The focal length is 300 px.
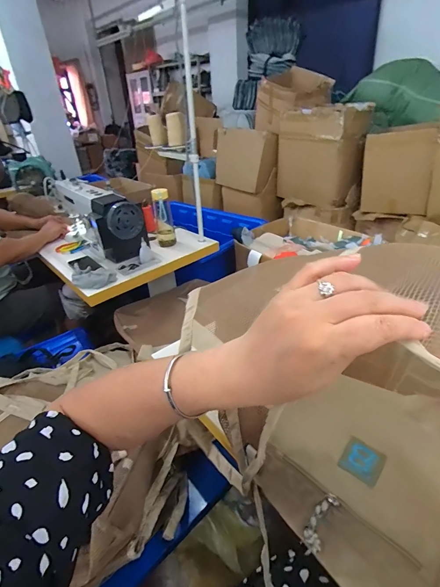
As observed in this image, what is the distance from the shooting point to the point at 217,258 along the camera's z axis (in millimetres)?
1534

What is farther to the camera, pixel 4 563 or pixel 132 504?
pixel 132 504

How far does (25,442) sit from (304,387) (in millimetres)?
256

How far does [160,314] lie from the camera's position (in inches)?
41.82

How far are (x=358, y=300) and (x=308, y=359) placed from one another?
51 mm

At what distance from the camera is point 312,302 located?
20.9cm

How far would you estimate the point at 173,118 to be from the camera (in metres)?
1.042

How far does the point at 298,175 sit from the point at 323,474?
2560 mm

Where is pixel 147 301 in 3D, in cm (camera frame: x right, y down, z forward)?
(-27.9, 3.1, 116.6)

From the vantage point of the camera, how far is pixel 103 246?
1.051 m

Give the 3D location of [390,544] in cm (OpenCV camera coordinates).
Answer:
(15.1, 22.2, 26.9)

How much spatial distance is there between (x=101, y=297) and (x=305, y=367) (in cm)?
85.9

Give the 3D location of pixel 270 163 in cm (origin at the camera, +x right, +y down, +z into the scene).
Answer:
(44.6, -115.1, 269.7)

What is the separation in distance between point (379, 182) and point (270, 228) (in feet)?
3.504

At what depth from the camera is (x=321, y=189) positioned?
2.475 m

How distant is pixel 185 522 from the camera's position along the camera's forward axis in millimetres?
600

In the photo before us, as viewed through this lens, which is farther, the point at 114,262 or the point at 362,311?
the point at 114,262

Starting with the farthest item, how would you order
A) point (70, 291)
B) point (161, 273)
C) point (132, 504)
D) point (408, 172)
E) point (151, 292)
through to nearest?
1. point (408, 172)
2. point (151, 292)
3. point (70, 291)
4. point (161, 273)
5. point (132, 504)

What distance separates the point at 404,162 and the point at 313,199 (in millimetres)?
715

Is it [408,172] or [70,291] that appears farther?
[408,172]

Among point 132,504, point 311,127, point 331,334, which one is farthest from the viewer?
point 311,127

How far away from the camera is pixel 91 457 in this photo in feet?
0.961

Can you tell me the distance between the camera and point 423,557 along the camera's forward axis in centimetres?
25.1
